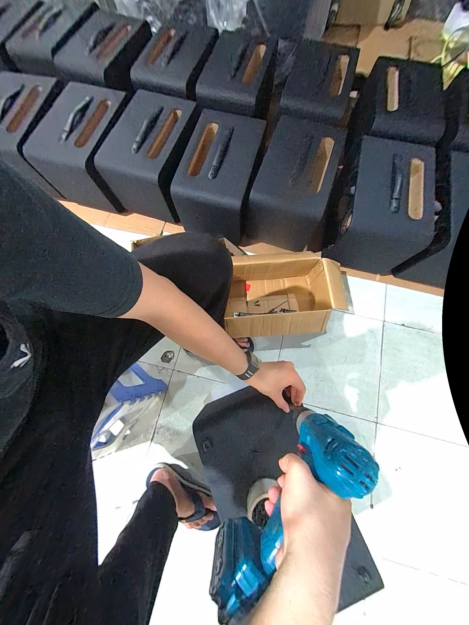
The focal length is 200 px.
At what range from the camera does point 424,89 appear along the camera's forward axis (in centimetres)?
83.7

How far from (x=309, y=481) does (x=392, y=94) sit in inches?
57.52

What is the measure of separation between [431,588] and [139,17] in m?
2.50

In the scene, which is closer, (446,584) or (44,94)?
(446,584)

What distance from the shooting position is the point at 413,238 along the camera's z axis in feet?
2.20

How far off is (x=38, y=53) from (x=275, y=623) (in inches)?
76.65

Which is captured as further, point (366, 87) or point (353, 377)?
point (366, 87)

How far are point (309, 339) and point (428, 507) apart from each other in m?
0.67

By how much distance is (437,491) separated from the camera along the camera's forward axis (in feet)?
2.24

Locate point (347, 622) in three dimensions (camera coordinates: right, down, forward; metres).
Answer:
(0.340, 0.935, 0.594)

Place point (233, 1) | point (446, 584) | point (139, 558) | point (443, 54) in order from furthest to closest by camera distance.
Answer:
point (443, 54)
point (233, 1)
point (446, 584)
point (139, 558)

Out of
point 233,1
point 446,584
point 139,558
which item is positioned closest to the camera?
point 139,558

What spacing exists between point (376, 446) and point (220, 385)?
59.8cm

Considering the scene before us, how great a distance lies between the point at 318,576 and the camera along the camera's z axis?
0.14 meters

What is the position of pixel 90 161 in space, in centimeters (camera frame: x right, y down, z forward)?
(-54.5, -57.2, 74.6)

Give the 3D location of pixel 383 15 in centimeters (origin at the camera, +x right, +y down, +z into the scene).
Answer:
(82.4, -164.0, 108.7)

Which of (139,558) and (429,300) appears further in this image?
(429,300)

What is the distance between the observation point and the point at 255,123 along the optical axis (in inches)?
30.33

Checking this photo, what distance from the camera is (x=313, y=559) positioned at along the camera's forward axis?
0.15 metres

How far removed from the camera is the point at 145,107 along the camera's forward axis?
0.83 meters

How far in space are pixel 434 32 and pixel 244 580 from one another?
6.996 ft

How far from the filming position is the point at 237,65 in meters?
0.86

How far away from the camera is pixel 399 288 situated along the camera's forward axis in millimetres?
843
